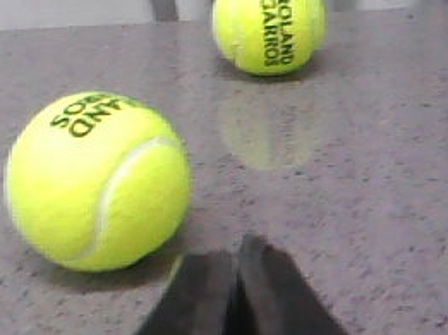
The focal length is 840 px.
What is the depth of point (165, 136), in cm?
31.5
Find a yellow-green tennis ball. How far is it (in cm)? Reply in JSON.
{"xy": [96, 167], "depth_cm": 29.3}
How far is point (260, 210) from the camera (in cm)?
36.6
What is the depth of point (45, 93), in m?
0.520
